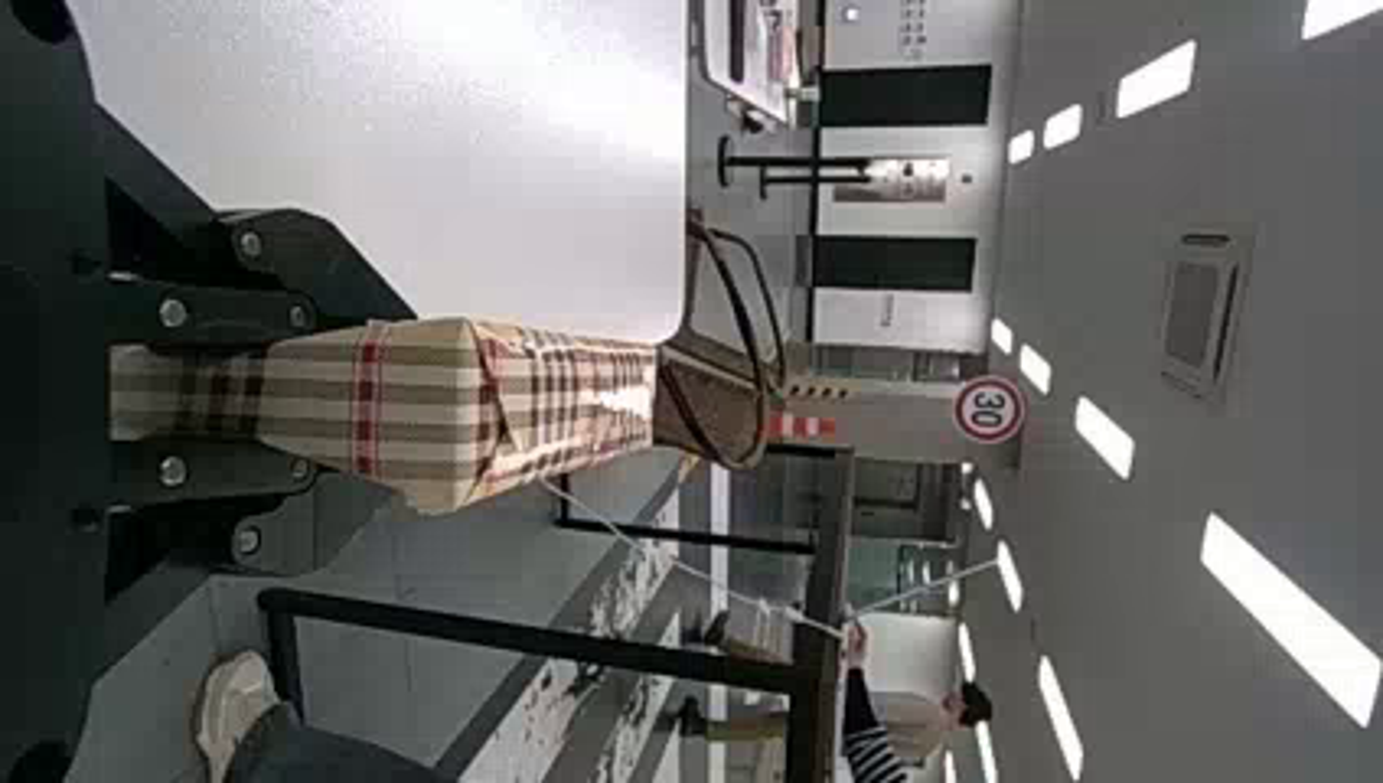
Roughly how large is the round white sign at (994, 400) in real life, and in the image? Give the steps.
Physical size ≈ 45.7 cm
Edges: (975, 439), (1006, 378)
Apparent size = √((1006 − 975)² + (439 − 378)²) = 68 px
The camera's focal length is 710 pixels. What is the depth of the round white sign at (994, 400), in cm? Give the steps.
Distance from the camera = focal length × physical size / apparent size = 710 × 45.7 / 68 = 477.2 cm
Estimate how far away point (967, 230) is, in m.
10.140
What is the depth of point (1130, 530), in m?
4.552
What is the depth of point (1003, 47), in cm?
947.0
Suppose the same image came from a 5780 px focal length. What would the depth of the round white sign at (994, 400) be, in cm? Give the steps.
Distance from the camera = focal length × physical size / apparent size = 5780 × 45.7 / 68 = 3884.5 cm
